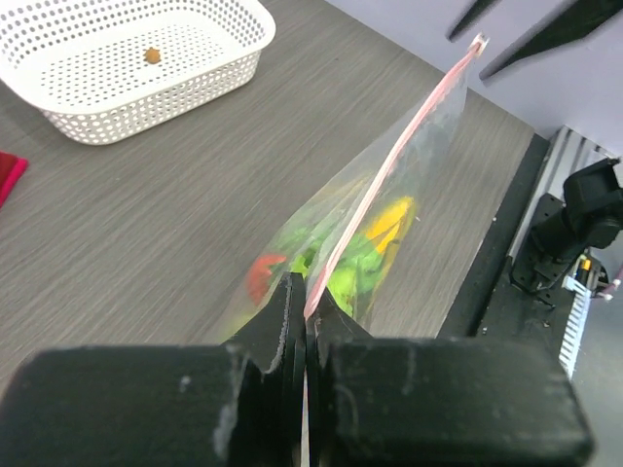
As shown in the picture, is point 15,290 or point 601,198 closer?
point 15,290

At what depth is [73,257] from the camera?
1.376 ft

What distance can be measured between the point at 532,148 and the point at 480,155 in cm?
13.5

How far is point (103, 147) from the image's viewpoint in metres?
0.496

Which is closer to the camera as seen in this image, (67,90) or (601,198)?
(601,198)

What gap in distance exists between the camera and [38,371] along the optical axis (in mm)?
33

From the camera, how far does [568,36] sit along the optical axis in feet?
0.761

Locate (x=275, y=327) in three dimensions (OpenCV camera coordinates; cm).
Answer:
(-0.9, 2.2, 9.2)

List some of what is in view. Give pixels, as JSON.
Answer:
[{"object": "bag", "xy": [370, 244]}]

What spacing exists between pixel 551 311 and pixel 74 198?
2.062 feet

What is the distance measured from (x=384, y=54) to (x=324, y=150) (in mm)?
293

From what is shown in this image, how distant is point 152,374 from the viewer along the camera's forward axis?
33 millimetres

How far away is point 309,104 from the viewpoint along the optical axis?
24.30 inches

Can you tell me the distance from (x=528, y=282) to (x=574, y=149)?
0.352 m

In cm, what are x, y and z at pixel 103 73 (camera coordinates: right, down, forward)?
(-30.4, -23.6, 55.0)

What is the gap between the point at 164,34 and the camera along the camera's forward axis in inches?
24.28

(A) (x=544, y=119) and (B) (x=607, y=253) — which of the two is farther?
(A) (x=544, y=119)

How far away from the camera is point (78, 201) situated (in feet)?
1.485
